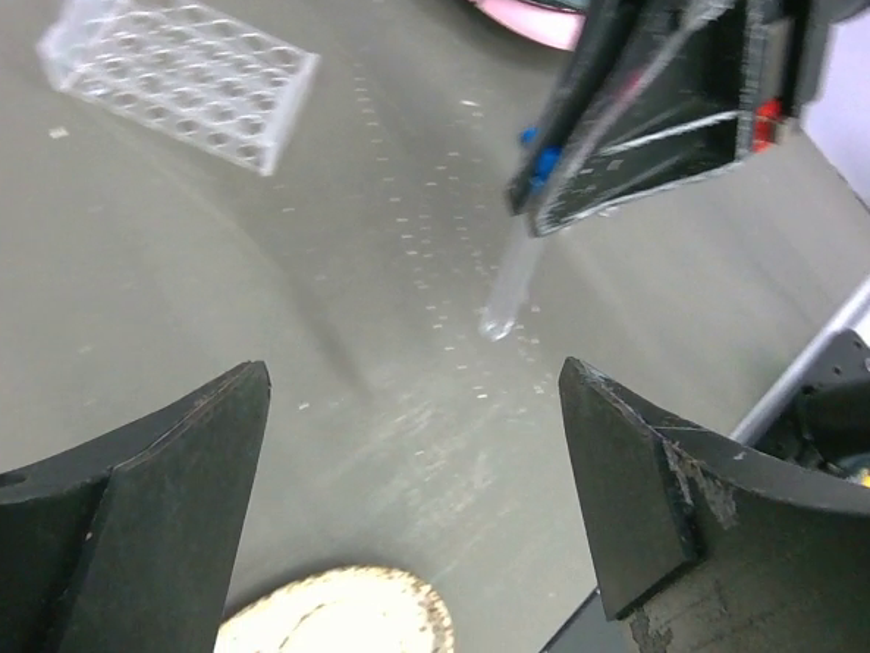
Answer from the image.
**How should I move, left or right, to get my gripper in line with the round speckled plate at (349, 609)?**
left

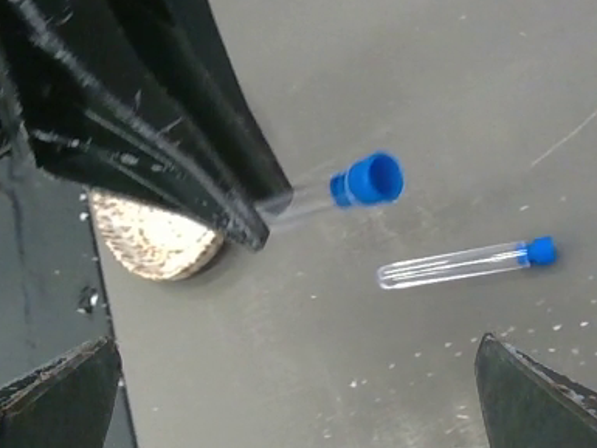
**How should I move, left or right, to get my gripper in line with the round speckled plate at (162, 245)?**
left

